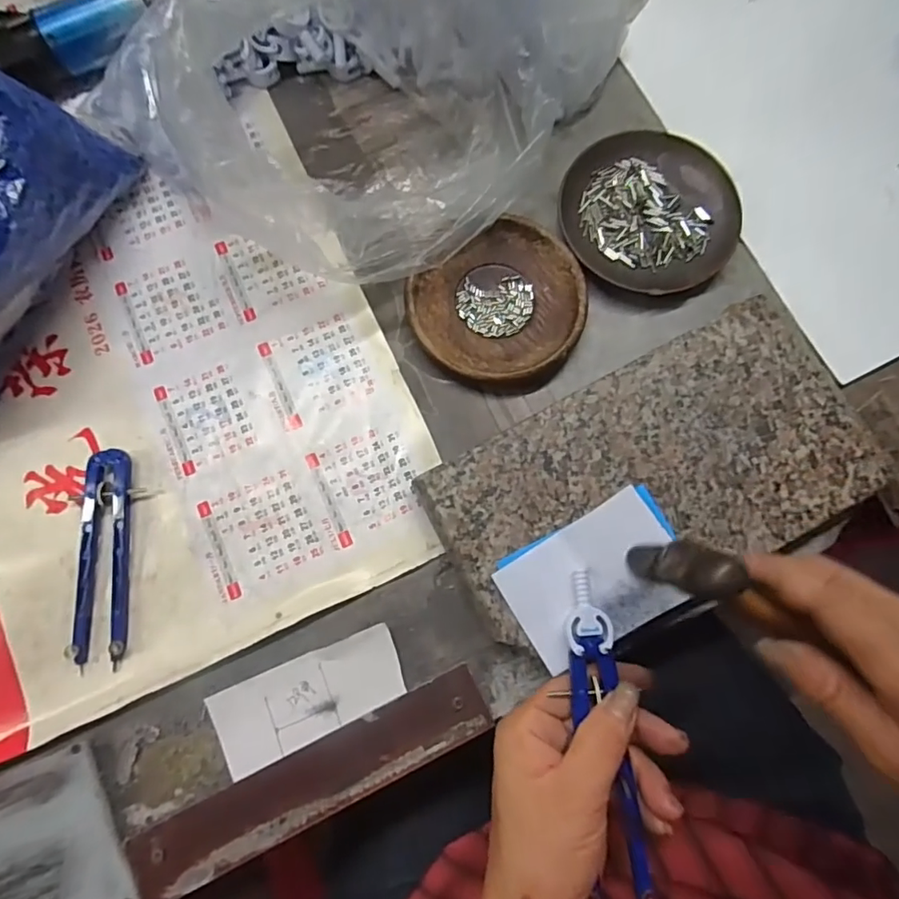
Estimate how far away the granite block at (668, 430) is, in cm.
32.0
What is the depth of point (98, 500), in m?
0.314
